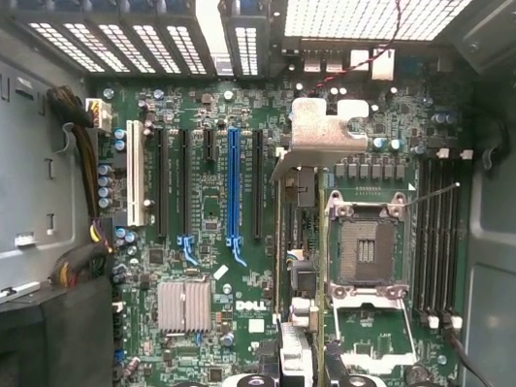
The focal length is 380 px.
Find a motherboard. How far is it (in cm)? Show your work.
Position in the image: (224, 247)
Opposite edges: (113, 237), (465, 223)
Apparent size = sqrt((465 - 113)**2 + (237 - 223)**2) = 352 px
Real size ~ 30.6 cm
Distance from the camera = focal length * real size / apparent size = 380 * 30.6 / 352 = 33.0 cm
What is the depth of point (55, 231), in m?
0.274
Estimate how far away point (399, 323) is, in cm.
34.2
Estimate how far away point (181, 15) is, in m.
0.212
